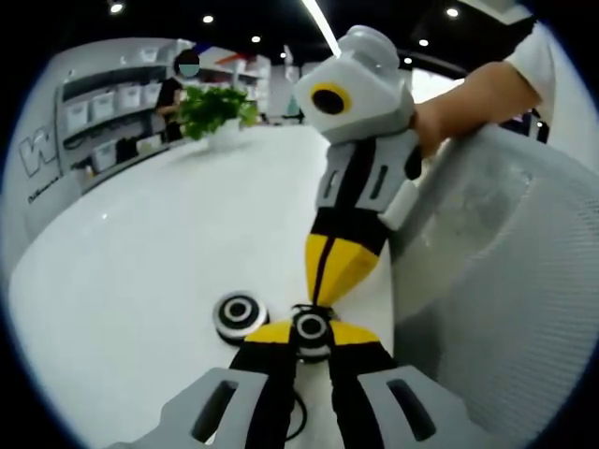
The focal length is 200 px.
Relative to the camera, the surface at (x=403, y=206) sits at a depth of 10.9 cm.
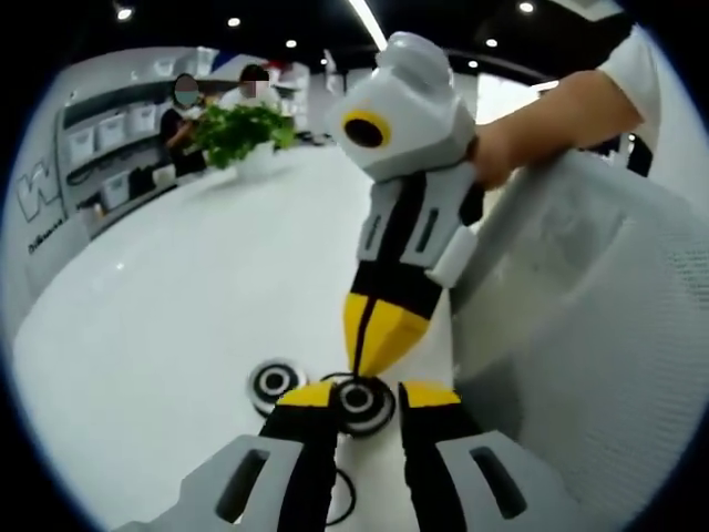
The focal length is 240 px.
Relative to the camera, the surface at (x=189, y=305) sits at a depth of 21.5 cm.
